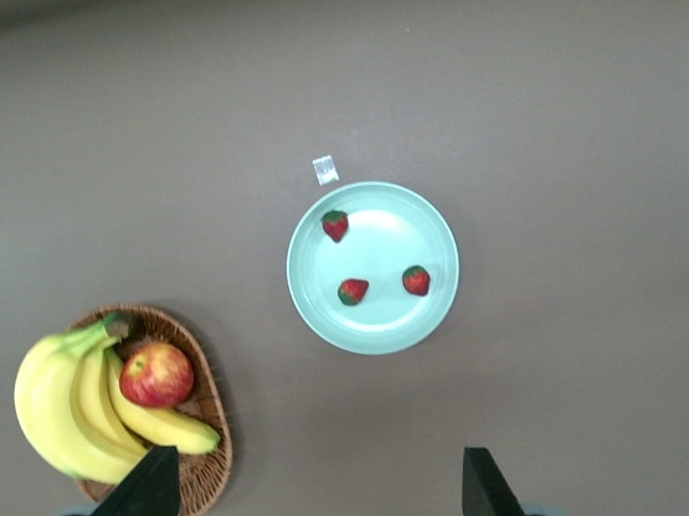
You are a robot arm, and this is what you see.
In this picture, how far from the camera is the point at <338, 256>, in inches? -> 22.6 in.
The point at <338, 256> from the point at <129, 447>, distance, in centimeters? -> 32.3 cm.
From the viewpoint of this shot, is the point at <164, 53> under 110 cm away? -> Yes.
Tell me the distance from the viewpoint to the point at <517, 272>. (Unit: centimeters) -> 56.5 cm.
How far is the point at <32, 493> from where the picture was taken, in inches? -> 24.1 in.
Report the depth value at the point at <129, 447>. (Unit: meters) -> 0.539 m.
